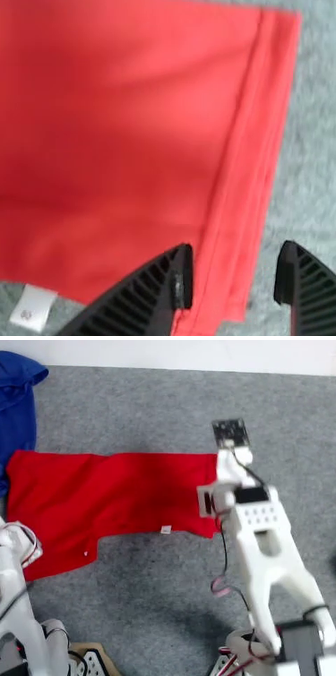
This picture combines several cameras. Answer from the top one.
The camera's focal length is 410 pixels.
The span of the white tag at x=30, y=306 from edge to edge is 0.6in.
The z-distance from the camera to the white tag at x=30, y=306 is 7.2in.
